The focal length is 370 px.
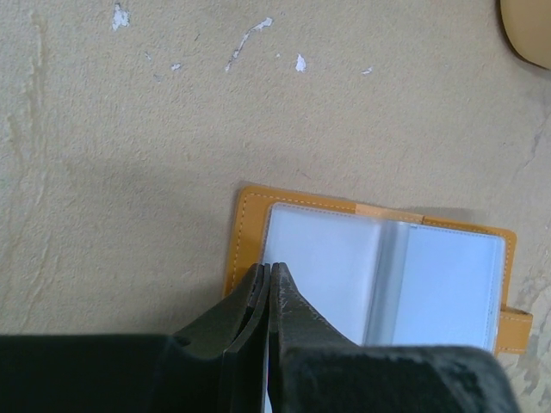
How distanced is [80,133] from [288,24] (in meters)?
0.092

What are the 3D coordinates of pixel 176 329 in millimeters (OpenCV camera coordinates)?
(-38, 47, 143)

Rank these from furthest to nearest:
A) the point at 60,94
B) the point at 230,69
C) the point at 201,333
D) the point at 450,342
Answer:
the point at 450,342
the point at 230,69
the point at 60,94
the point at 201,333

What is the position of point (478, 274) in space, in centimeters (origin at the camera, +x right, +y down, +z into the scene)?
(10.3, 3.5, 18.3)

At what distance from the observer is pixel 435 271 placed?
0.180m

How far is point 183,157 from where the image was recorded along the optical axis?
140mm

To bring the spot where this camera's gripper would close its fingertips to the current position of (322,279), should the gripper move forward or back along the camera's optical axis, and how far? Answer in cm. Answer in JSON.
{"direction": "forward", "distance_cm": 1.9}

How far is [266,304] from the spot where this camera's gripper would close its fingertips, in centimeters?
4.9

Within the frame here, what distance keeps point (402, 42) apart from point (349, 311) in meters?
0.135

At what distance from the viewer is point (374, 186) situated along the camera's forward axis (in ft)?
0.597

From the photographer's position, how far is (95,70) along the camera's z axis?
0.409 ft

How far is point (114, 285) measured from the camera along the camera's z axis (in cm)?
13.2

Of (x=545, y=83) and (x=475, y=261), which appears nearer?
(x=475, y=261)

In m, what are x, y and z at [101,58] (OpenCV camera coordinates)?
(-0.058, -0.049, 0.125)

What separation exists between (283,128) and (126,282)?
86 millimetres

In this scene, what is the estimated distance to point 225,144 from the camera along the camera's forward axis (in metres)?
0.146

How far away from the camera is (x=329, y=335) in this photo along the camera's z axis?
78mm

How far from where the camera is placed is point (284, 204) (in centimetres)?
15.8

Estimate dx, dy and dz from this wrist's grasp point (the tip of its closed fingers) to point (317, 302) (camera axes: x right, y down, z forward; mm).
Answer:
(21, 17, 19)

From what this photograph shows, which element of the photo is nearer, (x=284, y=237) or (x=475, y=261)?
(x=284, y=237)

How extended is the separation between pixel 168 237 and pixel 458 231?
14.3cm

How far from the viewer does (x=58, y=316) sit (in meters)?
0.125

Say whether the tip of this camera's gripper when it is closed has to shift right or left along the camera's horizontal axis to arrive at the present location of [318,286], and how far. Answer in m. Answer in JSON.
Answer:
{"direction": "right", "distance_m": 0.022}

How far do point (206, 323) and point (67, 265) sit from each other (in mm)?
68

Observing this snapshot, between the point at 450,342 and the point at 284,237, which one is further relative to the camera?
the point at 450,342

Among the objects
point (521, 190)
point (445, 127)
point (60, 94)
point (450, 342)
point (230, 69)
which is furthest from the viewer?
point (521, 190)
